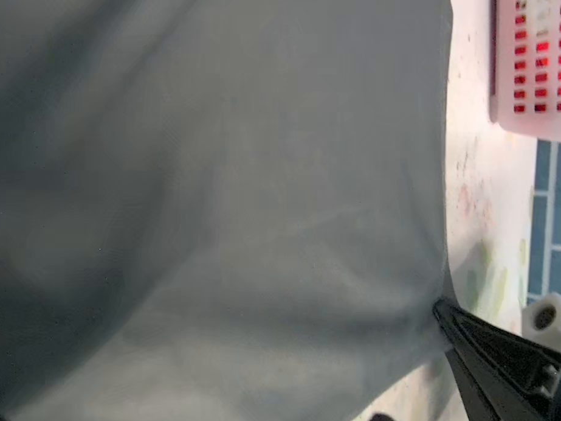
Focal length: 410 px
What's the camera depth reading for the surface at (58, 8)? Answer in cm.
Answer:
9.4 cm
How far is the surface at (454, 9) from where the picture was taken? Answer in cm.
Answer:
32.1 cm
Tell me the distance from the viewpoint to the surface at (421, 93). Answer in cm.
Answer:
28.6 cm
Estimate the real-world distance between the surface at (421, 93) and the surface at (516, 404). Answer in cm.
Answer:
17.6 cm
